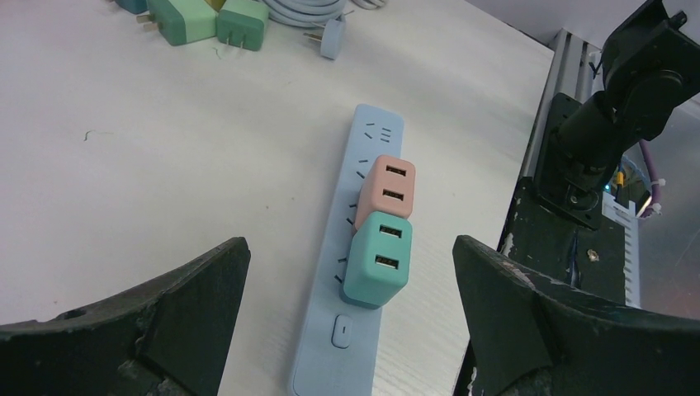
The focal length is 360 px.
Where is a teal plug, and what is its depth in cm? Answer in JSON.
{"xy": [380, 247], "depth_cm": 18.3}
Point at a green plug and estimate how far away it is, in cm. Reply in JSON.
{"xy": [241, 21], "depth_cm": 32.5}
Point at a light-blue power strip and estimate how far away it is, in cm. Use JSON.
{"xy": [333, 370], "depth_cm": 18.8}
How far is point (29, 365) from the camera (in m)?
0.051
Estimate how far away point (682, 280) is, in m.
0.337
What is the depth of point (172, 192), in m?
0.246
